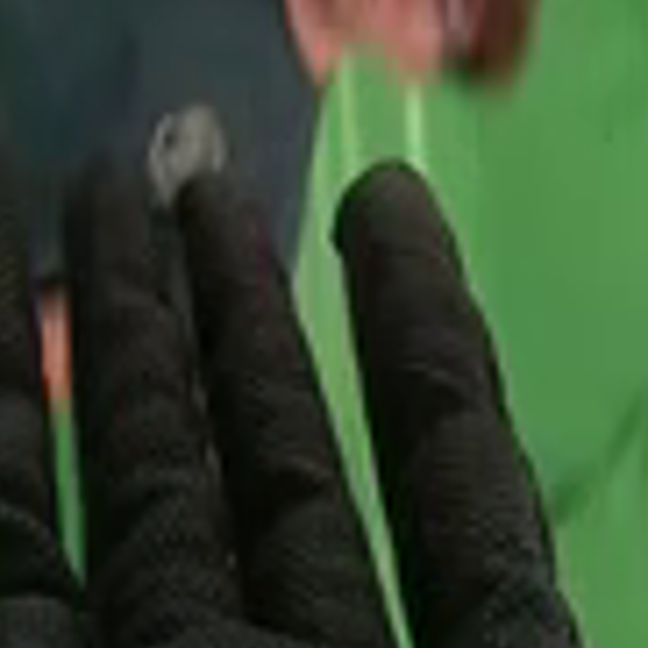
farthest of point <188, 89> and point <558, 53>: point <558, 53>
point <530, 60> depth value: 143 centimetres
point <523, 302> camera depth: 143 centimetres
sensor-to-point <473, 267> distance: 142 centimetres
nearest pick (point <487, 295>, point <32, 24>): point <32, 24>
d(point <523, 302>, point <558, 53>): 26 centimetres
